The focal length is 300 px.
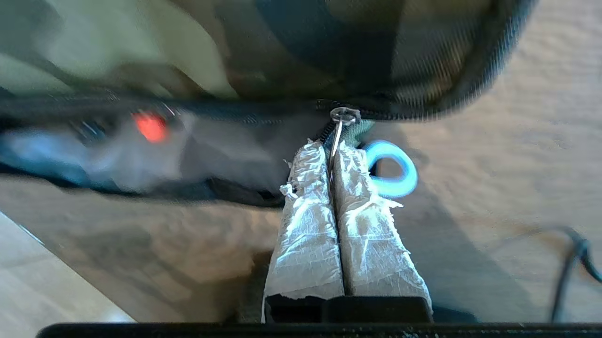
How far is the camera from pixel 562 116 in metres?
0.27

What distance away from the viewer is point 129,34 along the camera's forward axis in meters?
0.26

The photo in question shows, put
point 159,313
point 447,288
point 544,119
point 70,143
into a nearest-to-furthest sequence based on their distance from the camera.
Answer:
point 544,119 → point 70,143 → point 447,288 → point 159,313

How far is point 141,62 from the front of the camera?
273 millimetres

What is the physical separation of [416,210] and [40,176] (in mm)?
458

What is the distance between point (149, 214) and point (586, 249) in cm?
54.8

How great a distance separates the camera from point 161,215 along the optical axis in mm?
414

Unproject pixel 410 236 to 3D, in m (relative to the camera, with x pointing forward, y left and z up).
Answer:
(0.374, -0.132, -0.081)

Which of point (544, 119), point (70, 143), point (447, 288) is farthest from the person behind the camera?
point (447, 288)

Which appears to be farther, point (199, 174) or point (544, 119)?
point (199, 174)

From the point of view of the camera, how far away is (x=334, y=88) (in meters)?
0.26

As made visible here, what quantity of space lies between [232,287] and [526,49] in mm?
483

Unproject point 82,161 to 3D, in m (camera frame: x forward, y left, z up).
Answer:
(0.355, 0.259, 0.011)

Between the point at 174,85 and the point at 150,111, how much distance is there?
0.152 ft

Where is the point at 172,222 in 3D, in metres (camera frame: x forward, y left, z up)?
(0.419, 0.180, -0.072)

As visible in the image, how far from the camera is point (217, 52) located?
0.25 metres

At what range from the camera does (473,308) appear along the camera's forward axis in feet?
1.46

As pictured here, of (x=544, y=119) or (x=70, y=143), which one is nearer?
(x=544, y=119)

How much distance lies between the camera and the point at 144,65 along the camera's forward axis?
10.84 inches

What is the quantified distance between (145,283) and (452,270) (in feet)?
1.63

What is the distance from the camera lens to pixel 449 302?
0.44m

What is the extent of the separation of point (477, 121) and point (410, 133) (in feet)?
0.19

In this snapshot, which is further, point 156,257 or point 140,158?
point 156,257
